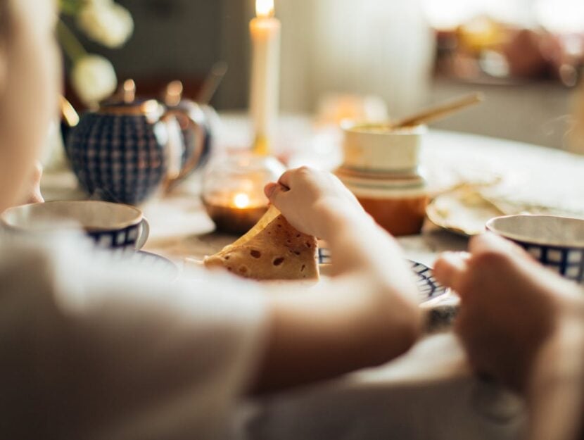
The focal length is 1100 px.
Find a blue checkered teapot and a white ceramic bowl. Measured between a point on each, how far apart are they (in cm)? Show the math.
Blue checkered teapot: pixel (133, 148), depth ~ 121.7 cm
White ceramic bowl: pixel (382, 148), depth ~ 115.6 cm
Difference in the image plane ~ 27.0 cm
Depth difference = 121.7 - 115.6 = 6.1 cm
Straight-line distance = sqrt(difference in the image plane**2 + depth difference**2) = sqrt(27.0**2 + 6.1**2) = 27.7 cm
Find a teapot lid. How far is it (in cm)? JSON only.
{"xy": [131, 103], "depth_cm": 123.7}
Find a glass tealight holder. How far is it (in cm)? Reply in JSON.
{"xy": [238, 190], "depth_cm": 116.7}
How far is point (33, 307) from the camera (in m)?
0.745
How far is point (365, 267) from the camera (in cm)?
82.9
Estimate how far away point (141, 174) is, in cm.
122.8
